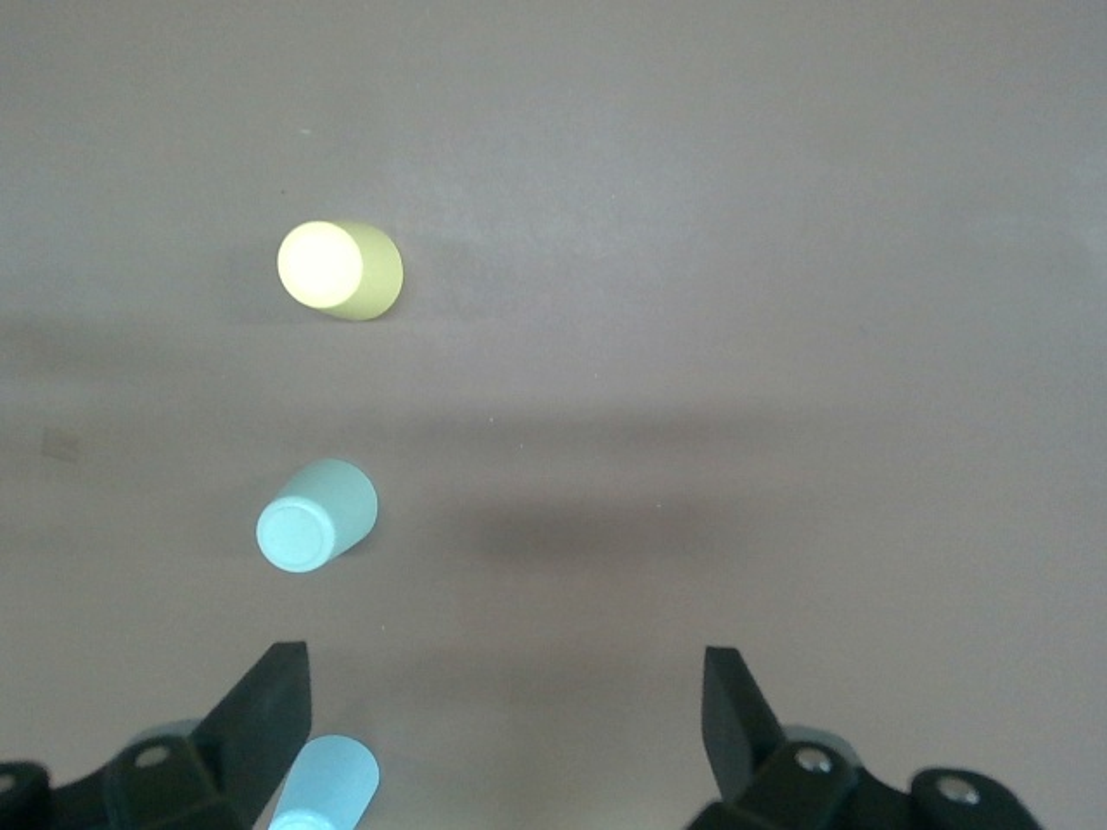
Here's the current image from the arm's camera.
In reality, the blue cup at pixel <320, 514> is 7 cm wide.
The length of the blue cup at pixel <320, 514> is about 10 cm.
